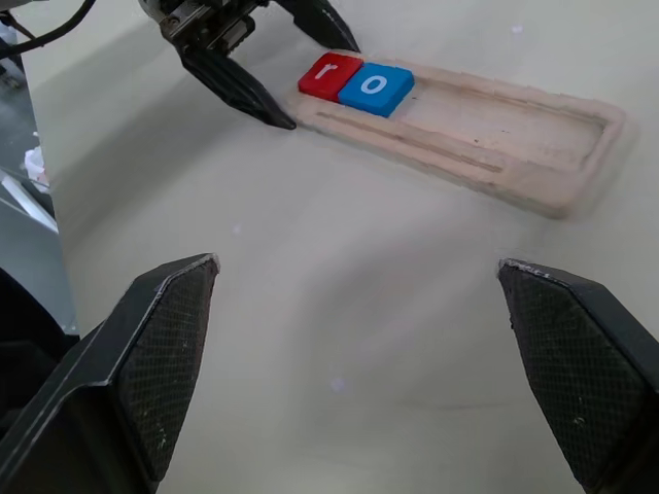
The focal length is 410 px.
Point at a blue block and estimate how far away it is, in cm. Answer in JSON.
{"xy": [376, 90], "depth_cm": 21.7}
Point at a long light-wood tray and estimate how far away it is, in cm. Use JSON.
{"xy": [529, 146], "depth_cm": 17.4}
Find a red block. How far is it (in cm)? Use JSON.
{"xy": [333, 71], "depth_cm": 23.5}
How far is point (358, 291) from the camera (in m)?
0.165
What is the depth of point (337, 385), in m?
0.149
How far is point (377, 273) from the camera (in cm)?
16.7
